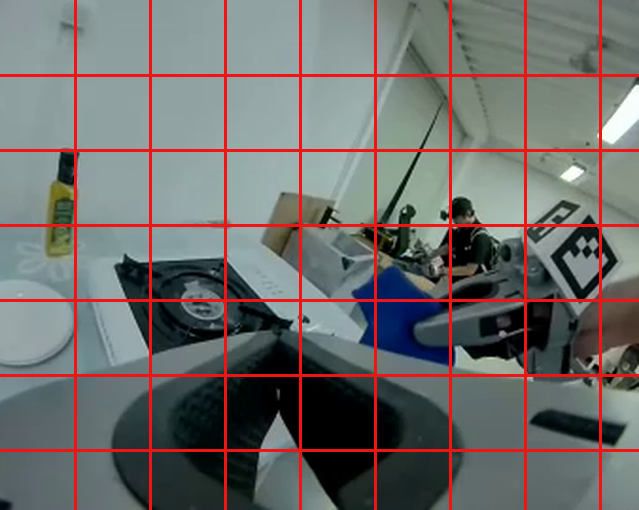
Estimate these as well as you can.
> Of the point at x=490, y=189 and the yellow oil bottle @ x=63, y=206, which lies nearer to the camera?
yellow oil bottle @ x=63, y=206
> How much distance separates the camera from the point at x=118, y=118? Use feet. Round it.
3
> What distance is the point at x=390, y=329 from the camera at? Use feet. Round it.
1
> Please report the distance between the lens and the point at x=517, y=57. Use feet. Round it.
7
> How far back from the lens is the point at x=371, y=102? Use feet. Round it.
6
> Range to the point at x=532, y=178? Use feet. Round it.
14
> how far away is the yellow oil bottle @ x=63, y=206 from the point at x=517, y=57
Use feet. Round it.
11
